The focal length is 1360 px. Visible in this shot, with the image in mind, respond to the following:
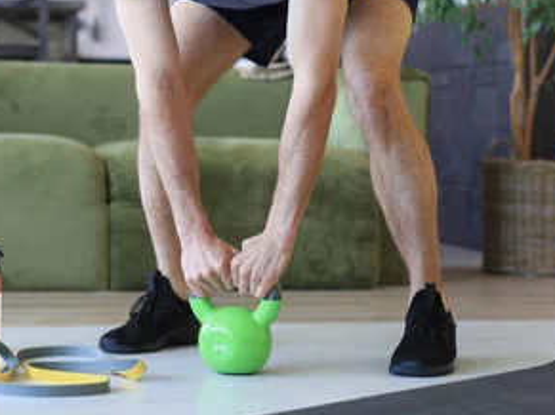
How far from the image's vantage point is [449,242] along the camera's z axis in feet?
19.4

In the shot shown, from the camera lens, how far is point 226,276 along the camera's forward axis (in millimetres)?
2097

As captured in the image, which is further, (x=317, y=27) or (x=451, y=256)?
(x=451, y=256)

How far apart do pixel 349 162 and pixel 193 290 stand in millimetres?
1779

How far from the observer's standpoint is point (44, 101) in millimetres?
4201

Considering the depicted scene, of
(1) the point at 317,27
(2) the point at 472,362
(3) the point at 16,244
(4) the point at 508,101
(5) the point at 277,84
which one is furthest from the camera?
(4) the point at 508,101

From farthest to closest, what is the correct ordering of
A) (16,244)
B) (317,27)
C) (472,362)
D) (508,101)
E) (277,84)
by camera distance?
(508,101), (277,84), (16,244), (472,362), (317,27)

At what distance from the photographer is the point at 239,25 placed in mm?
2485

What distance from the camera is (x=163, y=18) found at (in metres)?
2.20

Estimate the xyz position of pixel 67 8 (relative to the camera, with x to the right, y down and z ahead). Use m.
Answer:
(-0.98, -0.93, 6.32)

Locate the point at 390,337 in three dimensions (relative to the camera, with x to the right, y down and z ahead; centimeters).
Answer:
(23, 26, 277)

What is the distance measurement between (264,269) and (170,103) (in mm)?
344

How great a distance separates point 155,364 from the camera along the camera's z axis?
2339mm

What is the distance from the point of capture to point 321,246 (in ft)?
12.7

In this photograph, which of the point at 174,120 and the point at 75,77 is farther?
the point at 75,77

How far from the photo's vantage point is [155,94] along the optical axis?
220 cm

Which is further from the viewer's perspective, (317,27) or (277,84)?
(277,84)

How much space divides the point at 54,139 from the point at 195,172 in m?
1.63

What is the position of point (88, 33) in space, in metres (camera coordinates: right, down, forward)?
(-1.23, -1.14, 8.85)

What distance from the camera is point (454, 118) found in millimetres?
5822

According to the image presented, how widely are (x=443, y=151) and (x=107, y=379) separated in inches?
158

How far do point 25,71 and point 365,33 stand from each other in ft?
6.89

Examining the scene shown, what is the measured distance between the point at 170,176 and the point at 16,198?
62.0 inches
